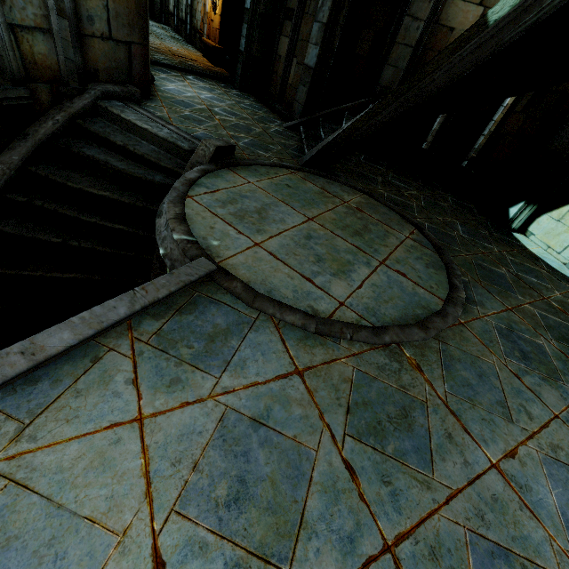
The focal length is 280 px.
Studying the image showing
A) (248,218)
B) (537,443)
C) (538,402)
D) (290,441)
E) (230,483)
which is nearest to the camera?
(230,483)

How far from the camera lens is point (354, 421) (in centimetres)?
173

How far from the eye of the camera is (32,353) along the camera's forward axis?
145 cm

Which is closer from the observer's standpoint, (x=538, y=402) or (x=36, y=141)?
(x=538, y=402)

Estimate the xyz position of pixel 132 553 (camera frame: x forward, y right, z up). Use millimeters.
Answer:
(1091, -585, -1031)

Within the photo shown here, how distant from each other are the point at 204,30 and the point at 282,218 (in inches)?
516

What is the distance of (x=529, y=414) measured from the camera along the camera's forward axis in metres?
2.15

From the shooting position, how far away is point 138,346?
67.4 inches

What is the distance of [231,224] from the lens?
117 inches

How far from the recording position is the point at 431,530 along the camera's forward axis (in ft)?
4.65

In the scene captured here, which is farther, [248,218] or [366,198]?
[366,198]

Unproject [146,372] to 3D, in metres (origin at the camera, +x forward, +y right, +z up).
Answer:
(1.61, -0.78, -0.50)

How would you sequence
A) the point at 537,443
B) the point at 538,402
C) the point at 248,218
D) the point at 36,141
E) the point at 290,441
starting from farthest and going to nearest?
the point at 36,141 → the point at 248,218 → the point at 538,402 → the point at 537,443 → the point at 290,441

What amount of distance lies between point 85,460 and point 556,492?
2.64 meters

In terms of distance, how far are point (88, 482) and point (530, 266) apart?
568cm

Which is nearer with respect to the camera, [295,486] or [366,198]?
[295,486]

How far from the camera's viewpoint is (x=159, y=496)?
1234 millimetres

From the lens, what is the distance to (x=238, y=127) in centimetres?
558

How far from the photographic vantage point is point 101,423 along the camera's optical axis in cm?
137

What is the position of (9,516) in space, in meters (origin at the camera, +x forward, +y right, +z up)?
(1.08, -1.04, -0.88)

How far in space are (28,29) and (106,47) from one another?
1.03 metres

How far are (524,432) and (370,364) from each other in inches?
46.0

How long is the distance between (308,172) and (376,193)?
4.10 feet
